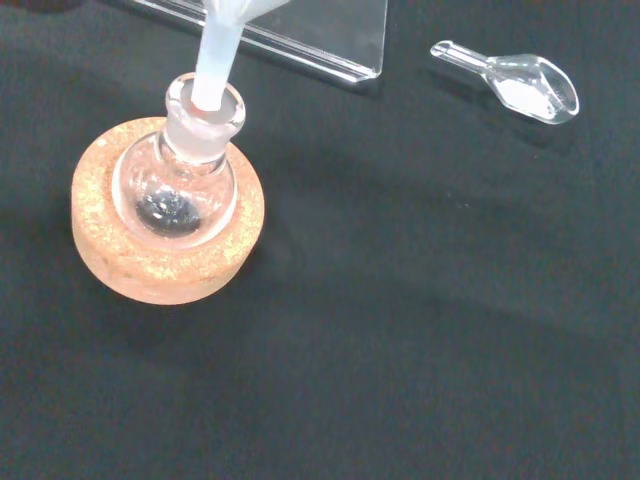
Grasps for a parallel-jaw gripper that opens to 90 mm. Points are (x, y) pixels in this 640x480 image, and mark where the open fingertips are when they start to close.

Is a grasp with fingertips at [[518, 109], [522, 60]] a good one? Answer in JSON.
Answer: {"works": true}

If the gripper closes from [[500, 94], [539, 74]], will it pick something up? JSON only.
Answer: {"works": false, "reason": "slips"}

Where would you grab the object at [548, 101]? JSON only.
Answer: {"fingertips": [[506, 112], [515, 50]]}

